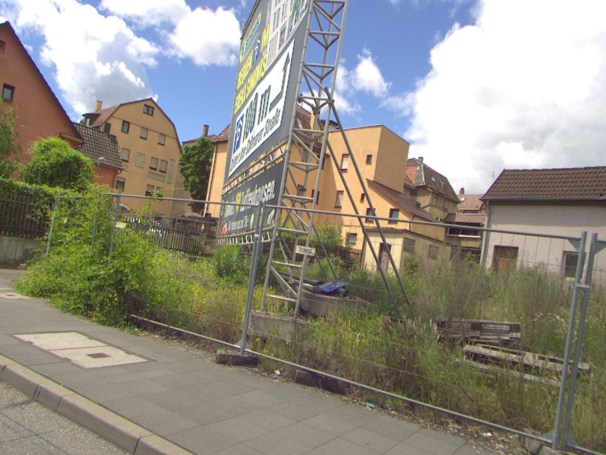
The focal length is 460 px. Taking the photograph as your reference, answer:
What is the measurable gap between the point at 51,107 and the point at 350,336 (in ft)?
88.2

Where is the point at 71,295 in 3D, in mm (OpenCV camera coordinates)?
(-3918, 1107, 7708)

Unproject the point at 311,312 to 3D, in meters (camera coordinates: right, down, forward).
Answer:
(0.13, 1.34, 7.53)

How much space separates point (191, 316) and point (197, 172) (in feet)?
143

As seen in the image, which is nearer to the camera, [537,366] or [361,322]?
[537,366]

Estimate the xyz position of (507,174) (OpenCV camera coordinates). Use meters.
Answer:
(9.01, -2.23, 20.80)

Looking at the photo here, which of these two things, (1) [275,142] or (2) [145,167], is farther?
(2) [145,167]

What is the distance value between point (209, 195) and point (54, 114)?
66.5 feet

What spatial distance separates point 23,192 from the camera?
14.3 meters

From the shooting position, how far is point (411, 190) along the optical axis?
193 ft

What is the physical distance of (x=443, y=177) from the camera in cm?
6448

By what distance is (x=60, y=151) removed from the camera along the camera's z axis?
719 inches

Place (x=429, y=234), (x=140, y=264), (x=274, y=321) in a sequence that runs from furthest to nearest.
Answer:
(x=429, y=234), (x=140, y=264), (x=274, y=321)

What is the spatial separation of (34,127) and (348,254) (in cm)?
1933

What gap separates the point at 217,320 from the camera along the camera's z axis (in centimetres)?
667

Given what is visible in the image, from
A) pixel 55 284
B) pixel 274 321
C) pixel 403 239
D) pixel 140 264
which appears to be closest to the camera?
pixel 274 321

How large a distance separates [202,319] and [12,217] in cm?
1024

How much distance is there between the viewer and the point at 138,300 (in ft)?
22.8

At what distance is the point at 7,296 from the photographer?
8.31 meters

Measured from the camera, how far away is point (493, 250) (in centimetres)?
1915

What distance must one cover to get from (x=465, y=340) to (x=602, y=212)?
1329cm

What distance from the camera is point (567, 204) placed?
17349 mm

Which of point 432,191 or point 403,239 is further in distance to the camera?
point 432,191
